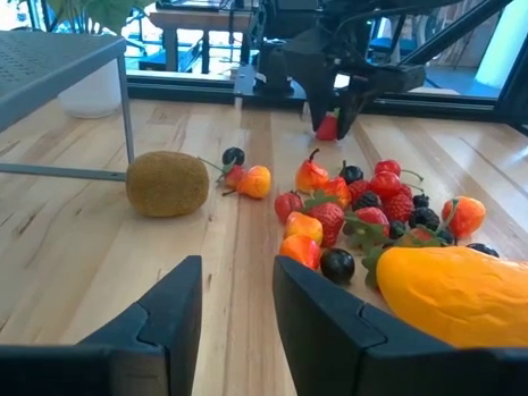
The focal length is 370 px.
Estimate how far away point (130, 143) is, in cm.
36.0
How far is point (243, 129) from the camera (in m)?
0.501
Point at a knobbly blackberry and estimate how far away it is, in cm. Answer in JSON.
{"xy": [424, 216], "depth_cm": 31.1}
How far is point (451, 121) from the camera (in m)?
0.553
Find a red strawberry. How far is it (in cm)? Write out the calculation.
Pixel: (327, 213)
Edge pixels: (322, 204), (337, 239)
Apparent size = √((337 - 322)² + (239 - 204)²) = 38 px
True size ≈ 3.0 cm
Depth = focal length · true size / apparent size = 370 · 3.0 / 38 = 29.2 cm
